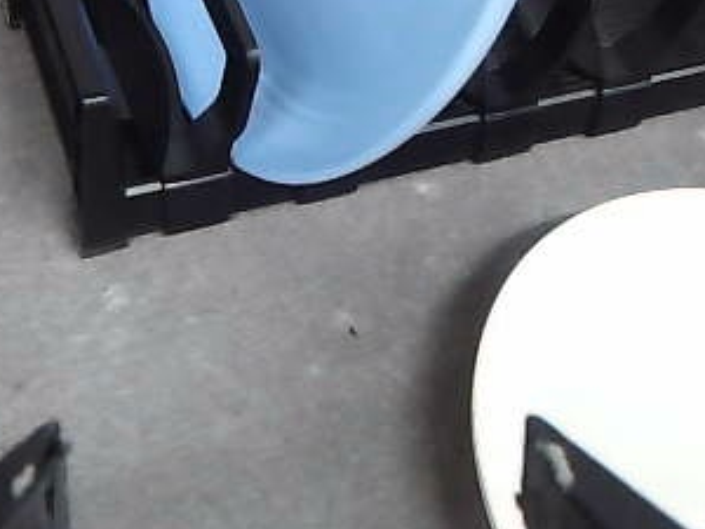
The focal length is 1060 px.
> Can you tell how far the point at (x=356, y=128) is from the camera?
Roughly 33.0 cm
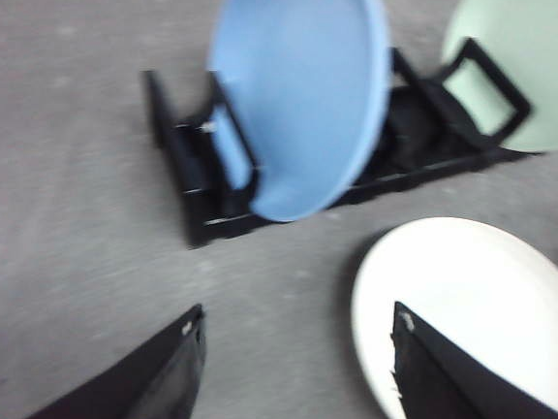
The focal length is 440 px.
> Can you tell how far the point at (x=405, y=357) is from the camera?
Roughly 10.9 cm
